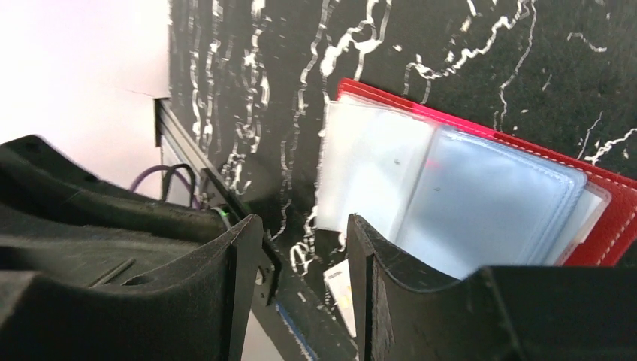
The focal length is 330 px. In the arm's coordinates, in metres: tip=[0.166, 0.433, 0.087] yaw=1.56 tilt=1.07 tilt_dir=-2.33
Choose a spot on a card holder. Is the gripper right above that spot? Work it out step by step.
Card holder: pixel (496, 195)
Spot straight below the gripper: (391, 199)
Error right in the picture ≈ 0.058 m
Error up in the picture ≈ 0.015 m
Picture right, in the arm's axes = (cos(yaw), sin(yaw)) = (cos(1.56), sin(1.56)) = (0.011, 1.000)
Picture up, in the arm's axes = (-sin(yaw), cos(yaw)) = (-1.000, 0.011)
Move = error right × picture right + error up × picture up = 0.058 × (0.011, 1.000) + 0.015 × (-1.000, 0.011) = (-0.014, 0.058) m
Goal = tip + move = (0.166, 0.433) + (-0.014, 0.058) = (0.152, 0.491) m
Distance to move = √((-0.014)² + 0.058²) = 0.060 m
Lined up (within 0.02 m)? 0.060 ≥ 0.02, so no
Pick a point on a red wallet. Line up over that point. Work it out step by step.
Red wallet: pixel (600, 251)
Spot straight below the gripper: (391, 199)
Error right in the picture ≈ 0.093 m
Error up in the picture ≈ 0.000 m
Picture right, in the arm's axes = (cos(yaw), sin(yaw)) = (cos(1.56), sin(1.56)) = (0.011, 1.000)
Picture up, in the arm's axes = (-sin(yaw), cos(yaw)) = (-1.000, 0.011)
Move = error right × picture right + error up × picture up = 0.093 × (0.011, 1.000) + 0.000 × (-1.000, 0.011) = (0.001, 0.093) m
Goal = tip + move = (0.166, 0.433) + (0.001, 0.093) = (0.167, 0.526) m
Distance to move = √(0.001² + 0.093²) = 0.093 m
Lined up already (within 0.02 m)? 0.093 ≥ 0.02, so no
